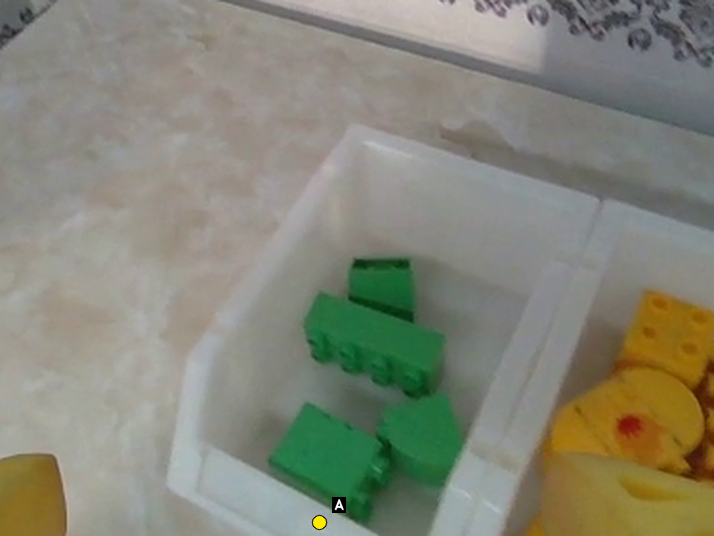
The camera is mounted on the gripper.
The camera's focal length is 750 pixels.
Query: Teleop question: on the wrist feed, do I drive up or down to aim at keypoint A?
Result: Down
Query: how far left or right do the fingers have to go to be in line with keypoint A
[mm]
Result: Right by 7 millimeters
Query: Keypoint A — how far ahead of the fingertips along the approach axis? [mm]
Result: 137 millimeters
